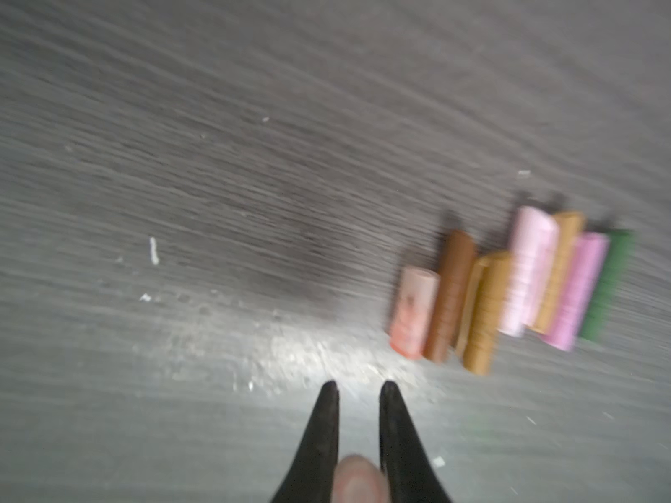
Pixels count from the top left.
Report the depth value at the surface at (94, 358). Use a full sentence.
The camera is separated from the surface at (94, 358) by 121 mm.
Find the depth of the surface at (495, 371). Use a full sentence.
The camera sees the surface at (495, 371) at a depth of 153 mm.
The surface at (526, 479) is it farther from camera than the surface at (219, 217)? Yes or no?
yes
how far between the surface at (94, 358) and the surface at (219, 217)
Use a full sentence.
The real-world distance between the surface at (94, 358) and the surface at (219, 217) is approximately 72 mm.
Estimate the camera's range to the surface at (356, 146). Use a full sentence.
The surface at (356, 146) has a depth from the camera of 114 mm.
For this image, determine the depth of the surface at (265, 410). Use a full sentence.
The surface at (265, 410) is at a depth of 138 mm.
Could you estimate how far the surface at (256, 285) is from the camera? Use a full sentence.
Seen from the camera, the surface at (256, 285) lies at a depth of 122 mm.
